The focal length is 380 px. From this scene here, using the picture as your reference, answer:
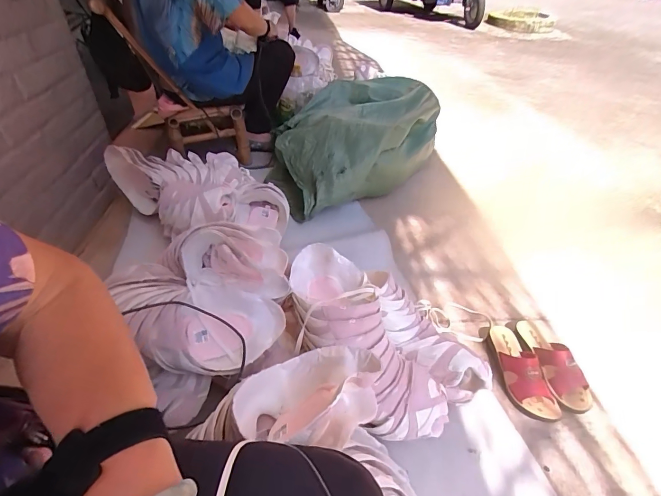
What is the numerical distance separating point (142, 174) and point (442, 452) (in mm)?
1032

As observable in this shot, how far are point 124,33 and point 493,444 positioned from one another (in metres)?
1.468

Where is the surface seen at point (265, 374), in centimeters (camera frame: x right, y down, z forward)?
(-9.6, 18.7, 55.7)

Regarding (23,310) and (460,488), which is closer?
(23,310)

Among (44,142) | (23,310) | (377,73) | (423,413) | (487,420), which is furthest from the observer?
(377,73)

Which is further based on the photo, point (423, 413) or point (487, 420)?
point (487, 420)

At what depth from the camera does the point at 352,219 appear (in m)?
1.265

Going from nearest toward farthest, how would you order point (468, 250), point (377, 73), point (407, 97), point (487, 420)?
point (487, 420) → point (468, 250) → point (407, 97) → point (377, 73)

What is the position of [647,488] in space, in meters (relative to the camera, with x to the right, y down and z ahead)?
(0.587, 0.445, 0.696)

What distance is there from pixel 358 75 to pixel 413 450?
1.740m

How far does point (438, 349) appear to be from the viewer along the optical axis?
73.7cm

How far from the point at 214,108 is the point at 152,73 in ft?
0.710

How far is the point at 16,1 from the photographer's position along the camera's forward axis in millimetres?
833

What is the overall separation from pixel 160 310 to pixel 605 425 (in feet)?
2.996

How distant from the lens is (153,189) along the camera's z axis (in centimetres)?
113.0

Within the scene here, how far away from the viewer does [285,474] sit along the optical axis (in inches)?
13.56

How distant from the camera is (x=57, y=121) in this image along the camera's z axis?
3.225 ft

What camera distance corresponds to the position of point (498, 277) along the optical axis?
1077 mm

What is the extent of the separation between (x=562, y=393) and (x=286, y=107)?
1.413 m

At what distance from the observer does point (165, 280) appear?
2.474 feet

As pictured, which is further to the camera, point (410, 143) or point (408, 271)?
point (410, 143)

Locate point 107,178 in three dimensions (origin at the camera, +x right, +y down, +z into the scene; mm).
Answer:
(-735, -230, 1245)

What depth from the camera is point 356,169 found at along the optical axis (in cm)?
119.5
